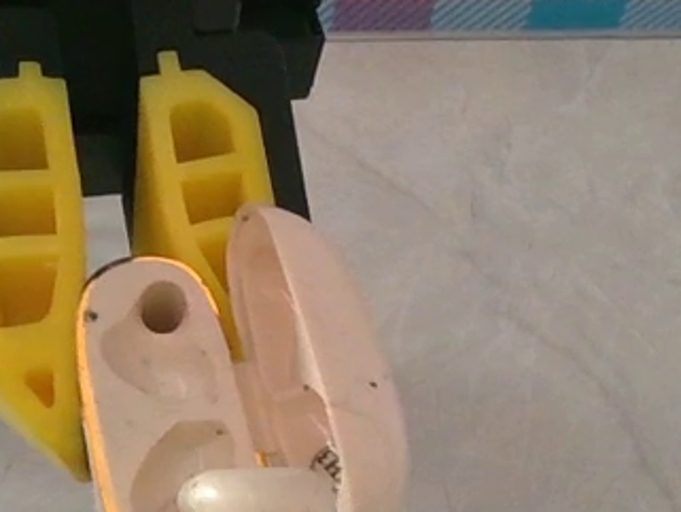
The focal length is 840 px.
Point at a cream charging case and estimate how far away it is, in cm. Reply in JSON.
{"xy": [249, 491], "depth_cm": 10.0}
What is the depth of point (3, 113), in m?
0.13
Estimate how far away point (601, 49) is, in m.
0.65
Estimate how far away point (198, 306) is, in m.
0.13
